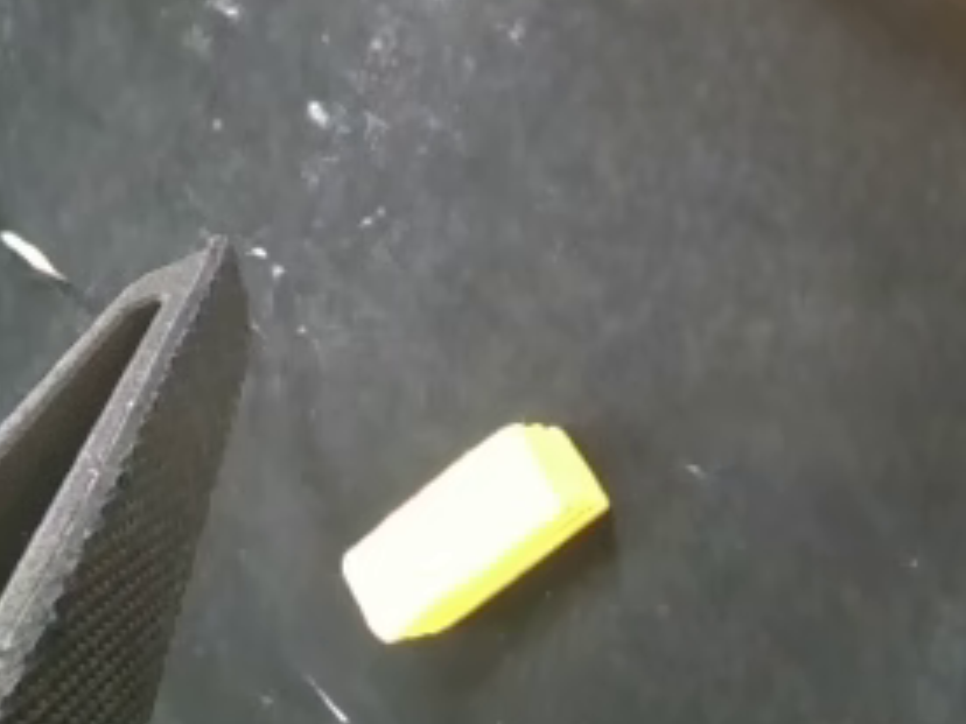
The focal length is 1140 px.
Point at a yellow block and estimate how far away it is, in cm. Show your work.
Location: (516, 498)
Edge pixels: (362, 611), (576, 453)
Apparent size = sqrt((576 - 362)^2 + (611 - 453)^2) = 266 px
Actual size ≈ 7.1 cm
Depth = focal length * actual size / apparent size = 1140 * 7.1 / 266 = 30.4 cm
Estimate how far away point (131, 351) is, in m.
0.107
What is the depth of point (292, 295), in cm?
36.9
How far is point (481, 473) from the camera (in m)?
0.299
